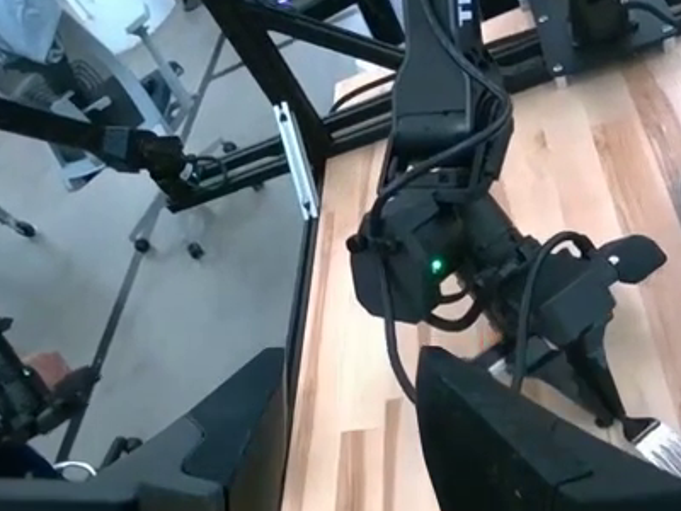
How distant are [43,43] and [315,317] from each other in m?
1.445

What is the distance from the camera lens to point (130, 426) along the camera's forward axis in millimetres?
2175

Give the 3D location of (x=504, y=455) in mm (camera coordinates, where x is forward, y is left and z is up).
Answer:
(69, -20, -25)

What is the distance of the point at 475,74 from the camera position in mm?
360

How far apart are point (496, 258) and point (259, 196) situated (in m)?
2.447

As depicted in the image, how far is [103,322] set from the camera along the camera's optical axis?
8.937ft

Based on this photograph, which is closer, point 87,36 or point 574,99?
point 574,99

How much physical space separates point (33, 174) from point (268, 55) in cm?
461.7

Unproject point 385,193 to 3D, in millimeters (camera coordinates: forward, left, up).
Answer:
(366, -28, 40)

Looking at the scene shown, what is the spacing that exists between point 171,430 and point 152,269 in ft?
9.543

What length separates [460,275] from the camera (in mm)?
407

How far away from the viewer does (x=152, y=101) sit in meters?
2.210

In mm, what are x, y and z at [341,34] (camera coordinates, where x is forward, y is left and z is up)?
(710, 1, 276)

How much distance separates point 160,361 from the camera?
2.344 metres

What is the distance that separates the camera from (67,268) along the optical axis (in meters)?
3.262

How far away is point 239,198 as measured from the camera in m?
2.851

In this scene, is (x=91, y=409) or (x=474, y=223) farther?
(x=91, y=409)

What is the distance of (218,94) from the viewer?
359.3cm

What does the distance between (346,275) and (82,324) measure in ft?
8.395

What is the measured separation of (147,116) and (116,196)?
65.40 inches

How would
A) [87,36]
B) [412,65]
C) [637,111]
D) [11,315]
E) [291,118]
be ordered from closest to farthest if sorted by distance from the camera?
1. [412,65]
2. [637,111]
3. [291,118]
4. [87,36]
5. [11,315]

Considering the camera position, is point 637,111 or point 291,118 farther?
point 291,118

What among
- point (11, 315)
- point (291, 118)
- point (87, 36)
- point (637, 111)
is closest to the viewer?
point (637, 111)
